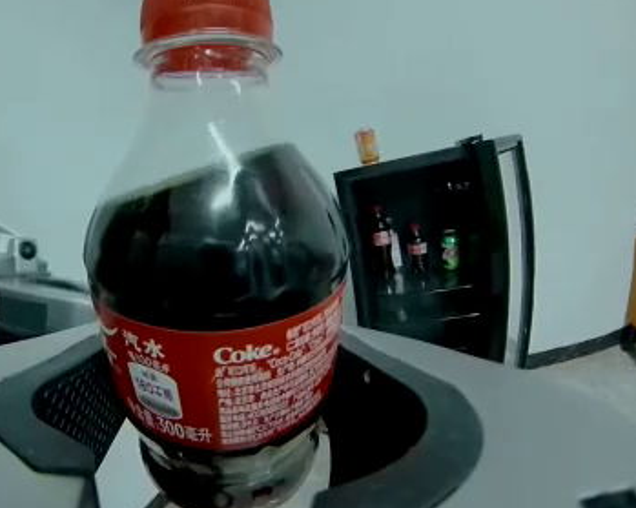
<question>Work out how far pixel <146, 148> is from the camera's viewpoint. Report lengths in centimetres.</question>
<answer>Around 6 cm.</answer>
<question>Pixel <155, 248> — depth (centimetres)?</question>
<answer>The depth is 5 cm.</answer>
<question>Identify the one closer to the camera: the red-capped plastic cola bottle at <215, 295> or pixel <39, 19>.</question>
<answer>The red-capped plastic cola bottle at <215, 295> sits closer.</answer>
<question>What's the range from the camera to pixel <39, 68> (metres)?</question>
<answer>Around 0.36 m.</answer>
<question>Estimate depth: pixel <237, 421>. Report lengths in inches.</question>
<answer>Depth: 3 in.</answer>
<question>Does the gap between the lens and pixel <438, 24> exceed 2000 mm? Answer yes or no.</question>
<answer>no</answer>
